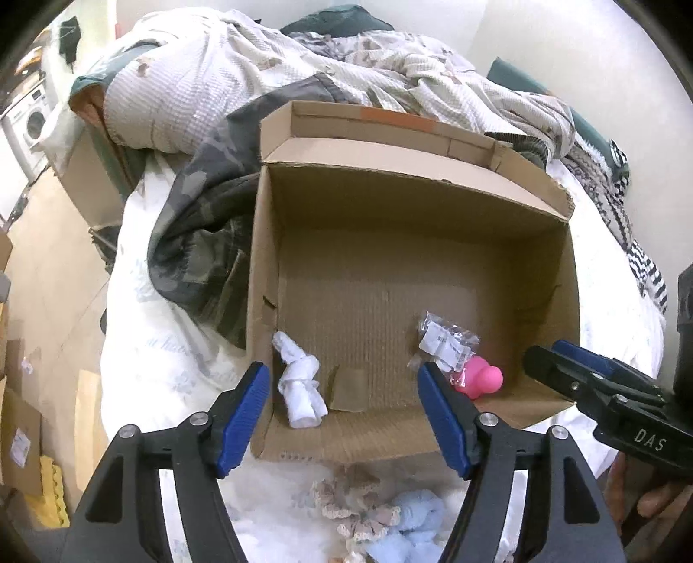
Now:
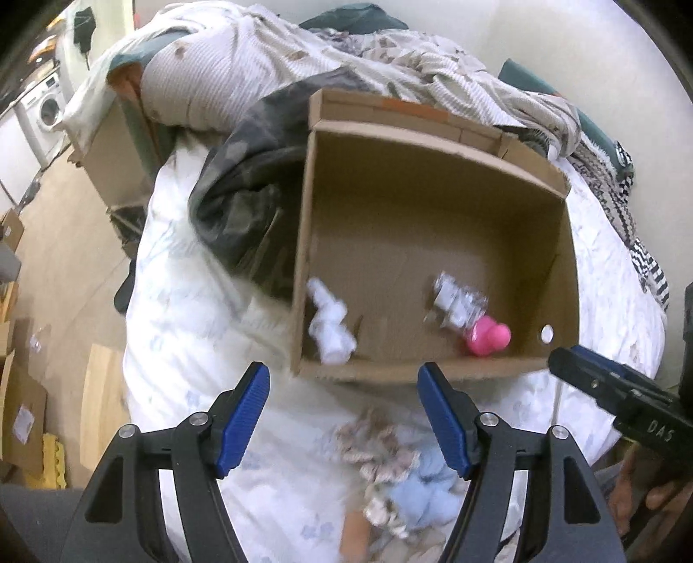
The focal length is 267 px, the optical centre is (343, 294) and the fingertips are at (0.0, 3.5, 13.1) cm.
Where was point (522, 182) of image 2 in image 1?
[520, 206]
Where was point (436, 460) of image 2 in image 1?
[417, 514]
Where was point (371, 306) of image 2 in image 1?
[347, 355]
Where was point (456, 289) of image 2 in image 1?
[443, 331]
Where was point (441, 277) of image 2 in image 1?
[426, 317]
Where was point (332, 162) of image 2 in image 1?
[294, 196]
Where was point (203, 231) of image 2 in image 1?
[162, 278]
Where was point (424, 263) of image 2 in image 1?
[408, 302]
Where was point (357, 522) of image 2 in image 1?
out of view
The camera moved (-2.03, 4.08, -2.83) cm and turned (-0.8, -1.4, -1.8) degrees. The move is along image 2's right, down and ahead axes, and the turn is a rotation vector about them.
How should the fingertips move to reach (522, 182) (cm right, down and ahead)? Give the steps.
In image 1: (520, 206)
Lens distortion: too large to triangulate
Depth by eye ≈ 20.9 cm
Right of the camera ≈ 18.2 cm
Down from the camera ≈ -11.4 cm
Offset = (right, down, depth) - fingertips = (18.2, -11.4, 20.9) - (0.0, 3.5, 13.1) = (18.2, -14.9, 7.8) cm
Would the fingertips close on that exact spot? no
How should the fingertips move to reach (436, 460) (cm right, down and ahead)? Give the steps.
In image 1: (417, 514)
Lens distortion: too large to triangulate
Depth by eye ≈ 18.9 cm
Right of the camera ≈ 8.0 cm
Down from the camera ≈ 14.4 cm
Offset = (right, down, depth) - fingertips = (8.0, 14.4, 18.9) - (0.0, 3.5, 13.1) = (8.0, 10.9, 5.8) cm
Would the fingertips close on that exact spot? no
